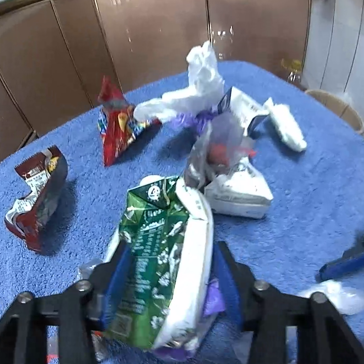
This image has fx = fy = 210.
Quick sanity check: the white carton @ (238, 194) more than 19 cm out from the camera?
No.
The spot at (98, 182) and the red snack bag @ (119, 123): distance in cm? A rough figure will do. Number only.
7
The blue-clothed table @ (310, 200) — depth in cm? A rough figure will do. Number only.
17
Find the depth of the spot at (98, 182). Give it in cm. A rough figure will do. Number only.
21
Does the red snack bag @ (119, 123) fall at a range of less than 40 cm from the camera?
Yes.
Give the depth of the purple wrapper @ (214, 301) relative to the camera. Give it in cm. A rough figure will do. Number only.
10
What distance separates the blue-clothed table @ (310, 200) from the white carton @ (238, 194) in cm? A rough figure will do. Number only.
9
